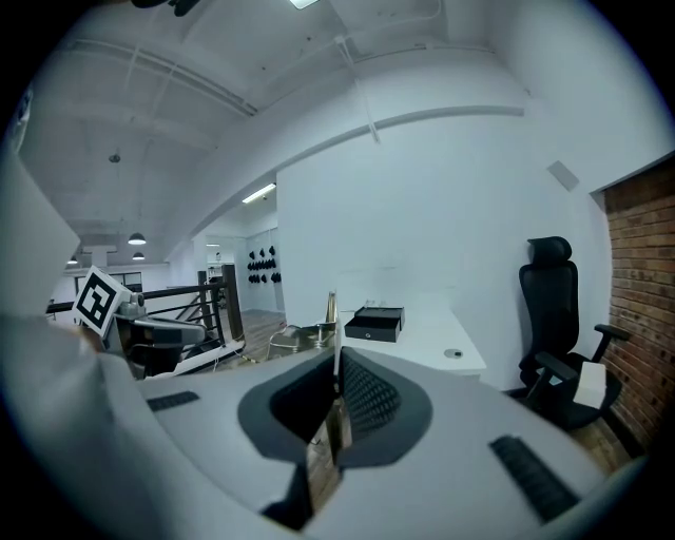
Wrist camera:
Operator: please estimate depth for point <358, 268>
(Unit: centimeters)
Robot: 115.1
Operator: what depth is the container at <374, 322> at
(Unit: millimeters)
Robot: 764
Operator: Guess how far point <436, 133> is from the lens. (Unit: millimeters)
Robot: 831
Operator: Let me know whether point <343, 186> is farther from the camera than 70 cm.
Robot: yep
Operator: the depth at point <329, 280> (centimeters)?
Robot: 126.3
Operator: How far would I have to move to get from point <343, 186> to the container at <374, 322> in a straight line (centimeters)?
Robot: 101.6
